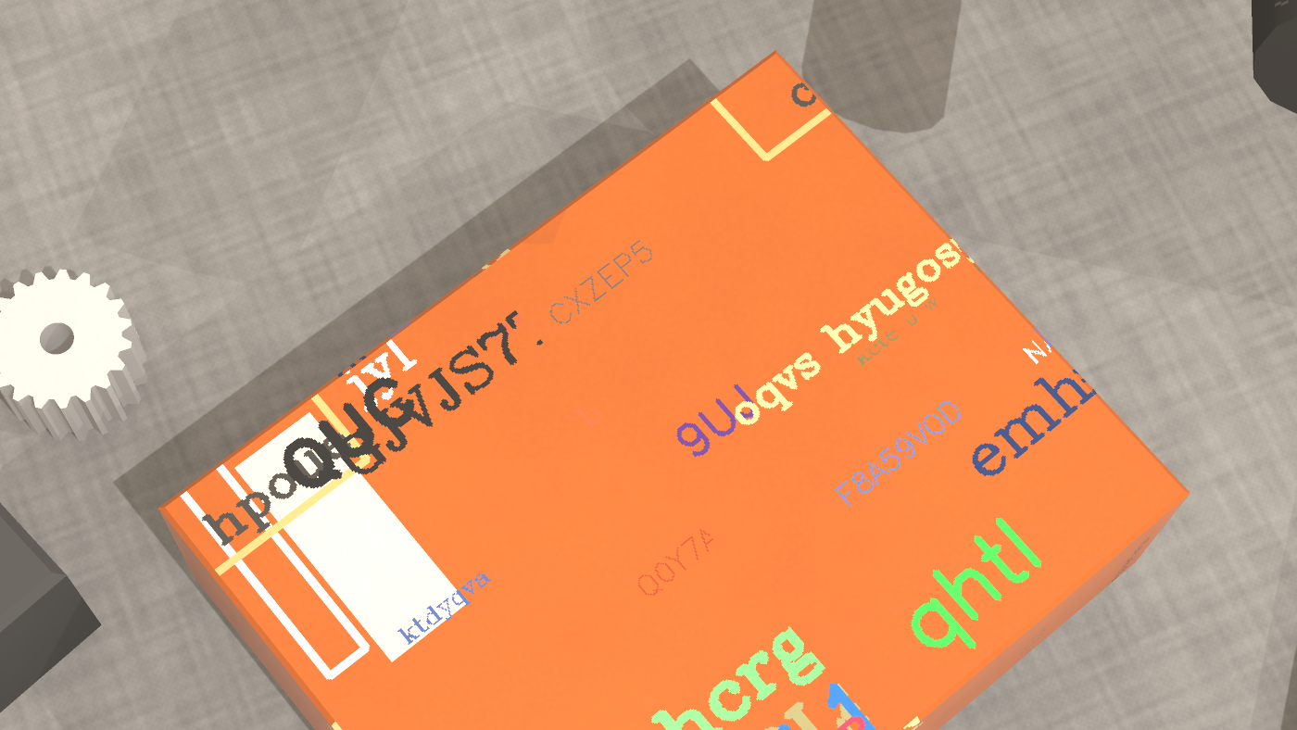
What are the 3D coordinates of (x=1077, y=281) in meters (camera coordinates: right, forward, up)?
(0.073, 0.421, 0.014)

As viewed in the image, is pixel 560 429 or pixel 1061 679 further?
pixel 1061 679

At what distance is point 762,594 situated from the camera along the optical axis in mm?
359

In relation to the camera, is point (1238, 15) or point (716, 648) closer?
point (716, 648)

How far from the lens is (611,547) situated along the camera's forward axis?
361 mm

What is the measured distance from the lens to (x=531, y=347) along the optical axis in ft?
1.217

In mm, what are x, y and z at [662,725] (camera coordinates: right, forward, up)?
(2, 352, -51)

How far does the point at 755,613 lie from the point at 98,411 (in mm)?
115

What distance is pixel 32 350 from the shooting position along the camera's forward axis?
1.290 ft

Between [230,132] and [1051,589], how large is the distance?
163mm

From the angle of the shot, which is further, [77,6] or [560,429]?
[77,6]

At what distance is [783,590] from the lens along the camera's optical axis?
1.179 ft

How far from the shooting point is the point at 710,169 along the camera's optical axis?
1.254 feet

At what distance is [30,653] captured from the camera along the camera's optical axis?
378 mm

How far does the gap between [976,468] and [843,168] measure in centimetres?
5.2

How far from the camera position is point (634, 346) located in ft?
1.219

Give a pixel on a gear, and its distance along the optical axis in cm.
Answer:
(69,355), 39.3 cm

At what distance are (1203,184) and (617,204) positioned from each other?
11.2cm
